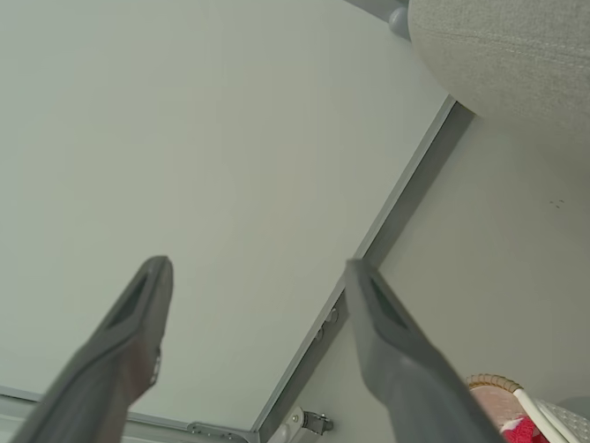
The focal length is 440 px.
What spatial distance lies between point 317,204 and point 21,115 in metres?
0.528

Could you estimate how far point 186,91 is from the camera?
27.22 inches

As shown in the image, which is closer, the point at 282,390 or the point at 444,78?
the point at 444,78

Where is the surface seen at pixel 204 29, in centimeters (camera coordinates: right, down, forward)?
(-13.9, -29.4, 65.8)

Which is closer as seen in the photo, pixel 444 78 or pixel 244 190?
pixel 444 78

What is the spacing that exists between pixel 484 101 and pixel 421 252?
47.8 cm

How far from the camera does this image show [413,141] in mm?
808

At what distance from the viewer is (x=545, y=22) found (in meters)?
0.270

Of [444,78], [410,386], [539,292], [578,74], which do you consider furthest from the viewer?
[539,292]

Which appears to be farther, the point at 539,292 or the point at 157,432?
the point at 157,432

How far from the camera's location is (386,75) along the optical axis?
2.448 feet

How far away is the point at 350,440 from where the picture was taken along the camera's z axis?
839 mm

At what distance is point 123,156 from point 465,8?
1.840 ft

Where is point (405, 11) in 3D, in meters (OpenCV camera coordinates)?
(0.167, -0.321, 0.693)

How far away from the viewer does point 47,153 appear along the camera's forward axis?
68.4cm

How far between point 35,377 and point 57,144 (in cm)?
53.9

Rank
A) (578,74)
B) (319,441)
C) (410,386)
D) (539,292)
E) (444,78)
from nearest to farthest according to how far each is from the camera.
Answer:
1. (410,386)
2. (578,74)
3. (444,78)
4. (539,292)
5. (319,441)

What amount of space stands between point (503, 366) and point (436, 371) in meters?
0.608

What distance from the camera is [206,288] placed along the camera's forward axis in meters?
0.861

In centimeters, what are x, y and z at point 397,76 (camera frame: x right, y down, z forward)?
(16.8, -24.0, 75.0)

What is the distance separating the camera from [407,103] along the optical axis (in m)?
0.775

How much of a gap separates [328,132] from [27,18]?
0.503 m

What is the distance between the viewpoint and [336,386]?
93.5 cm
